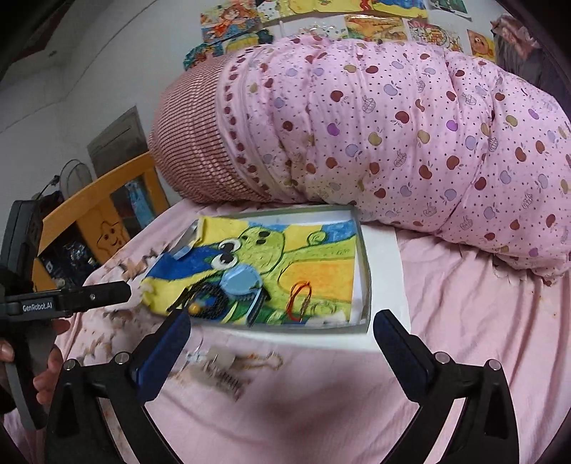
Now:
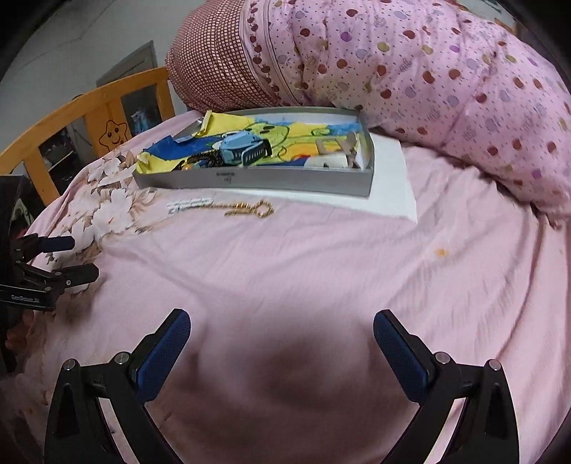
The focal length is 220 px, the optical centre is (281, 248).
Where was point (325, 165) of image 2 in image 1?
[325, 323]
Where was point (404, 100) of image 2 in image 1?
[400, 199]
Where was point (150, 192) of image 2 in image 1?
hidden
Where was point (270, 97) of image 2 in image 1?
[260, 194]
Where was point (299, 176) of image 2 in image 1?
[302, 331]
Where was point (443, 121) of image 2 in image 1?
[439, 215]
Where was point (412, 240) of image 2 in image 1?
hidden
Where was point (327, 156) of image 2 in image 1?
[326, 317]
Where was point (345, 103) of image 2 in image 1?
[338, 200]
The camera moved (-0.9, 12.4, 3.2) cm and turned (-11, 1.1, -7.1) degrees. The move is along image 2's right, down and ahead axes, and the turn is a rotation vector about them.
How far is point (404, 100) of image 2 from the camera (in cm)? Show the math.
Match in image 1: (400, 199)
Lens distortion: too large to triangulate
Estimated depth ≈ 24.4 cm
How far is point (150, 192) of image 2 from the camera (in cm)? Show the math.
Match in image 1: hidden, so can't triangulate
Estimated depth ≈ 26.3 cm
